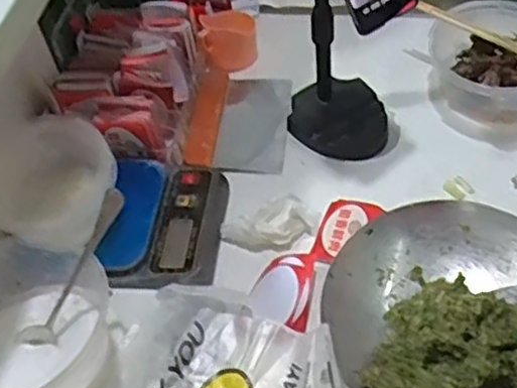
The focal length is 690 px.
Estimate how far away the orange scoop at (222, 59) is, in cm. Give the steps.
Edges: (231, 10), (209, 167)
True size ≈ 18.6 cm
Apparent size = √((231 − 209)² + (167 − 10)²) = 159 px
Depth = focal length × true size ÷ apparent size = 690 × 18.6 ÷ 159 = 80.7 cm
